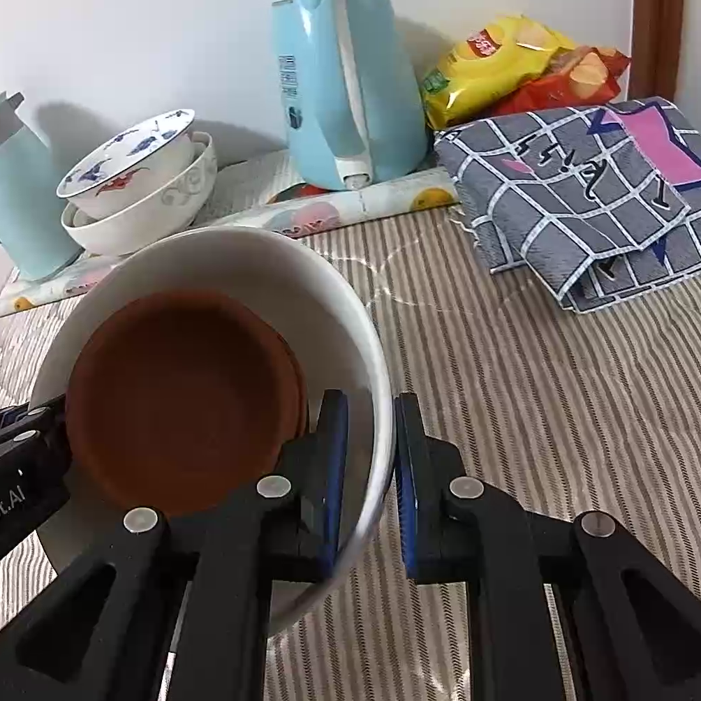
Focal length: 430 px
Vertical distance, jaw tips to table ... 0.130 m.
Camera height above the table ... 0.250 m.
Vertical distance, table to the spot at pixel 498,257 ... 0.016 m.
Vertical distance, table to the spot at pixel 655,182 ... 0.046 m.
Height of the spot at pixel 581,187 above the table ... 0.043 m.
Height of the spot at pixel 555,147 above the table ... 0.062 m.
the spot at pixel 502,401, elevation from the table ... 0.000 m.
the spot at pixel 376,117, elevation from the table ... 0.081 m.
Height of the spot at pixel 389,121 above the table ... 0.071 m.
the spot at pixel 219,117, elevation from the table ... 0.063 m.
